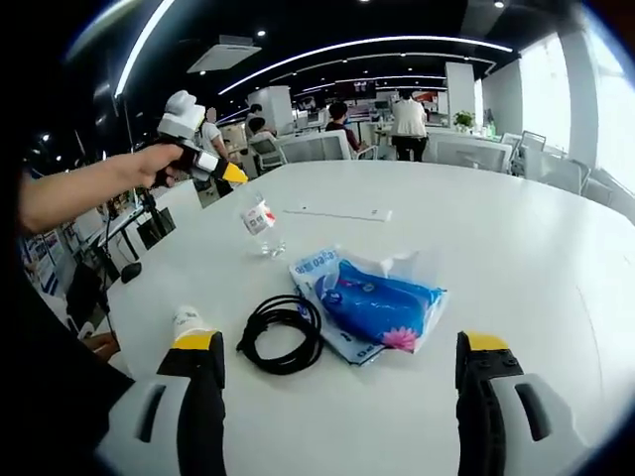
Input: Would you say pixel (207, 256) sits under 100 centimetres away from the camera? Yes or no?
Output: Yes
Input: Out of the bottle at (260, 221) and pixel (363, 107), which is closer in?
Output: The bottle at (260, 221)
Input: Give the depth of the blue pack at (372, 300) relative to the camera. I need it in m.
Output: 0.234 metres
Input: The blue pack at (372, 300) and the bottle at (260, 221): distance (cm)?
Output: 24.0 centimetres
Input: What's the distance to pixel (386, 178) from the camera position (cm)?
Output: 75.5 centimetres
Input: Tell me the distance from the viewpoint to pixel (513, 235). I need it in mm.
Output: 364 millimetres
